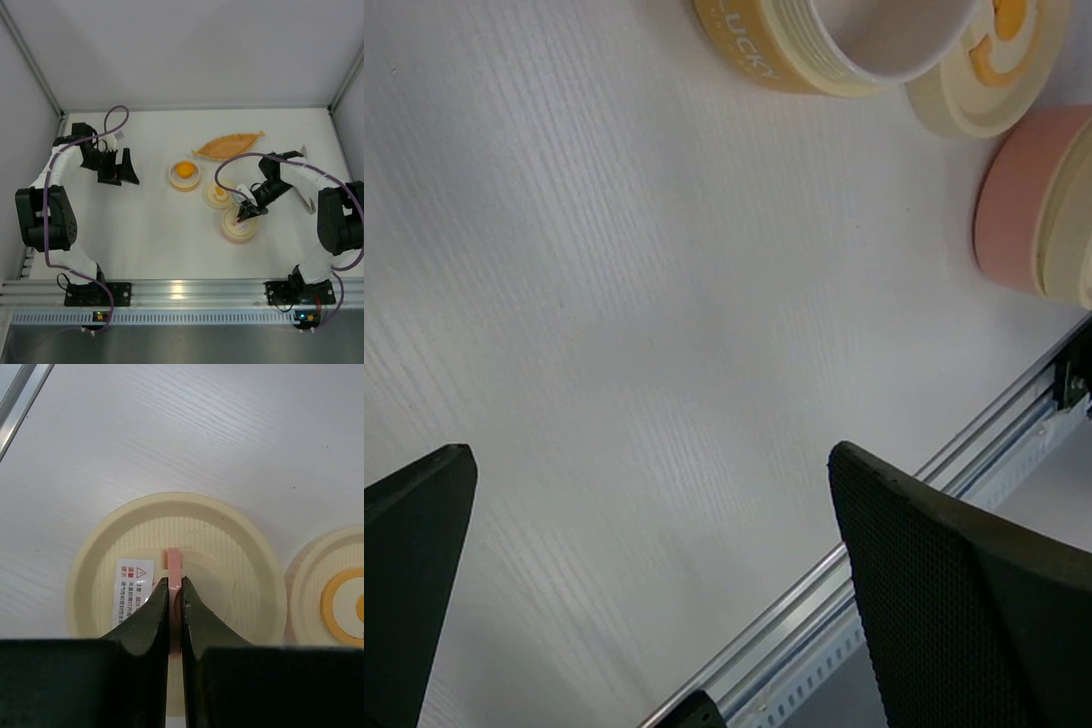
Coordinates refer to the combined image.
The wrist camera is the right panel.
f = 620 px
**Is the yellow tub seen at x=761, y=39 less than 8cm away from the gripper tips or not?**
no

